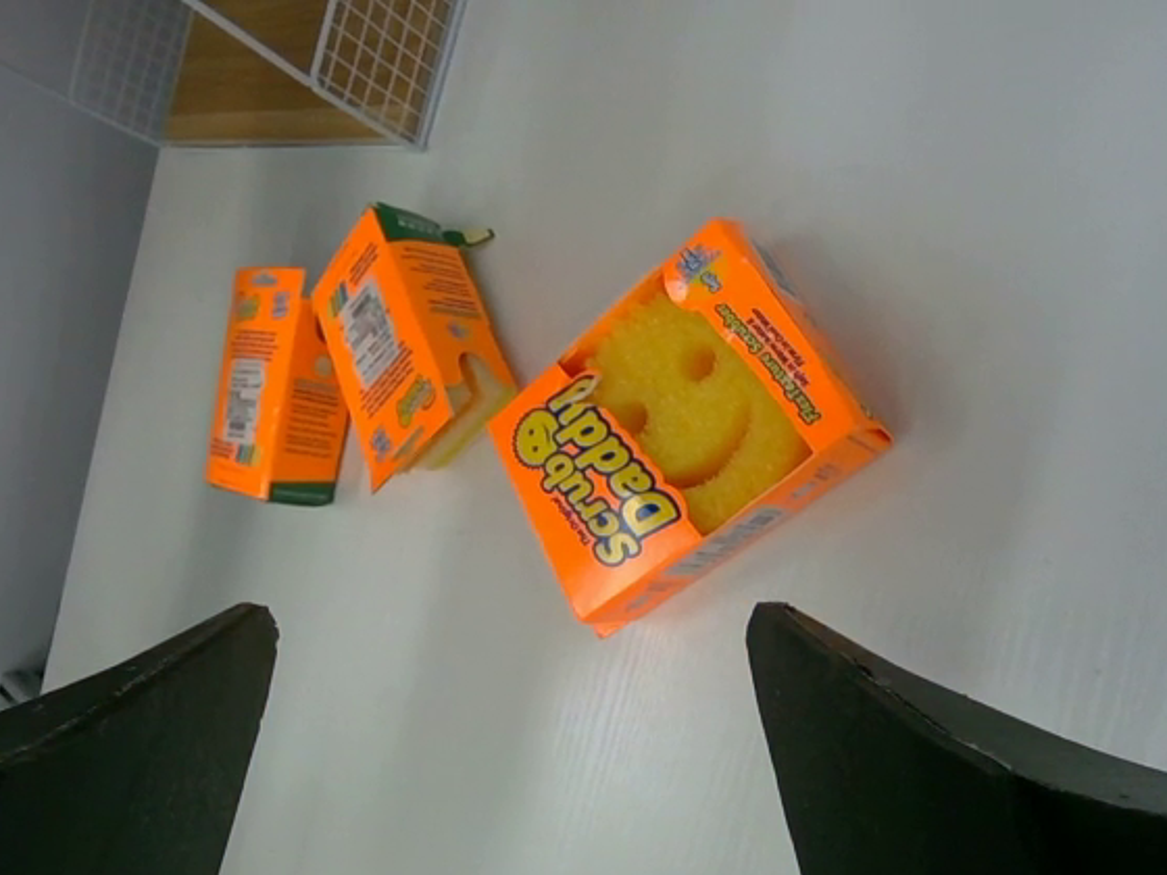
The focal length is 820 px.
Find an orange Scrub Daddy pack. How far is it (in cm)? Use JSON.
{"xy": [701, 415], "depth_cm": 30.9}
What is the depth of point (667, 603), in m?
0.35
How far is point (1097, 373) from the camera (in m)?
0.26
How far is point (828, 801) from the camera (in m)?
0.11
